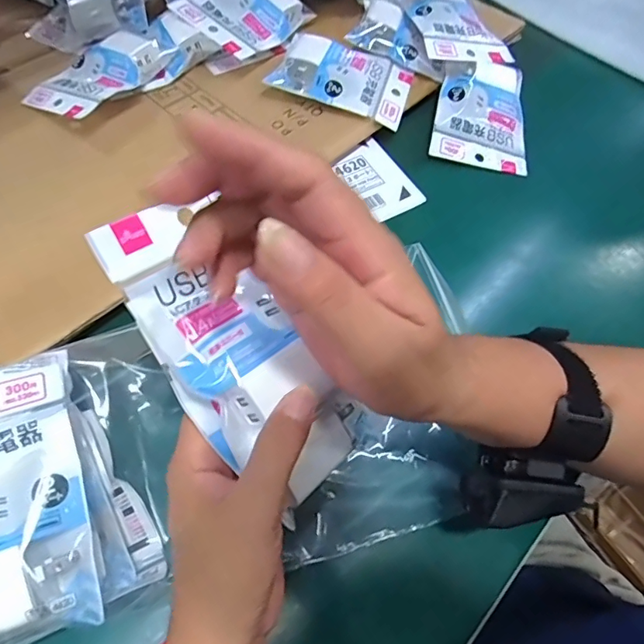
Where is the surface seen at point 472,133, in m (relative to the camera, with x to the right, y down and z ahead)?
(0.147, -0.185, 0.475)

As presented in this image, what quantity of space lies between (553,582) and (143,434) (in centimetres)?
34.7

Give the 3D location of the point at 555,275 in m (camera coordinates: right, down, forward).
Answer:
(0.362, -0.073, 0.755)

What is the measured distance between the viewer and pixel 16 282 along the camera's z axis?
0.370m

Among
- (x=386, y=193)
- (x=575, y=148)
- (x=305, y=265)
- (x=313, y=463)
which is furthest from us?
(x=575, y=148)

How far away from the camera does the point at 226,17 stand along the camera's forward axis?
503 millimetres

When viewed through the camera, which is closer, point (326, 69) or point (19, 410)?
point (19, 410)

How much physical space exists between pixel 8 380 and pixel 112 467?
8.0cm

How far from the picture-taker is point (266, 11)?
0.511 meters

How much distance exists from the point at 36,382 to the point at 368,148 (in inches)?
13.81

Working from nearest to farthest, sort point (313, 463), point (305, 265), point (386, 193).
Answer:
point (305, 265) → point (313, 463) → point (386, 193)

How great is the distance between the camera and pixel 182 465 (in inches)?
9.06

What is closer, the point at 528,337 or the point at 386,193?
the point at 528,337

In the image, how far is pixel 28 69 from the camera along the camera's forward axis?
49.3cm

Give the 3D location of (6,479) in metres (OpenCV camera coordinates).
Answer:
(-0.161, 0.081, 0.248)

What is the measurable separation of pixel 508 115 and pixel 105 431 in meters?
0.465

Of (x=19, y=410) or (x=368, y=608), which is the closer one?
(x=19, y=410)

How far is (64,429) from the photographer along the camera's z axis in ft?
0.848

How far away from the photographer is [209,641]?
0.652 feet

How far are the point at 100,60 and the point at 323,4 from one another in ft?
0.867

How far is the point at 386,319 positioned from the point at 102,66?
0.445 metres

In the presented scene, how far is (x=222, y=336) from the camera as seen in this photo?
0.748 feet

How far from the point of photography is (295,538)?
11.98 inches
